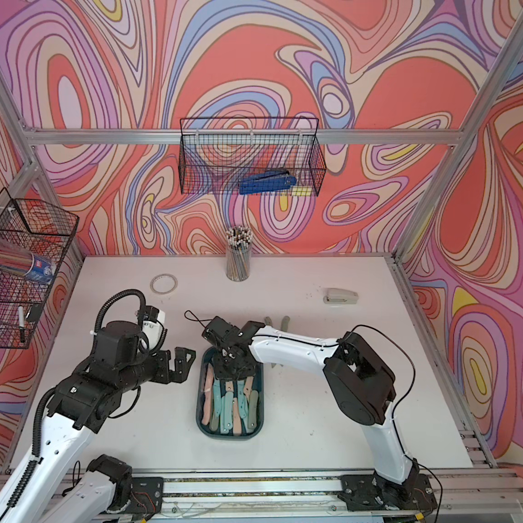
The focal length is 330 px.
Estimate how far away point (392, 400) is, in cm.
56.5
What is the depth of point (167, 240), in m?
1.22
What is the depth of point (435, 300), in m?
1.07
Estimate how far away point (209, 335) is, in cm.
76.9
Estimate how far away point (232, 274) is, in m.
1.14
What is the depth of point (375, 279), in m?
1.17
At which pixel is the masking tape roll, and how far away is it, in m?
(176, 283), 1.147 m
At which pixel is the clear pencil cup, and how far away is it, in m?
(239, 240), 1.023 m
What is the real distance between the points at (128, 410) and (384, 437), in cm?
45.5
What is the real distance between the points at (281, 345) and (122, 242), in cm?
81.5
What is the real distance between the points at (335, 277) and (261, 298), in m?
0.28
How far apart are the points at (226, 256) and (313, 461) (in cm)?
63.5
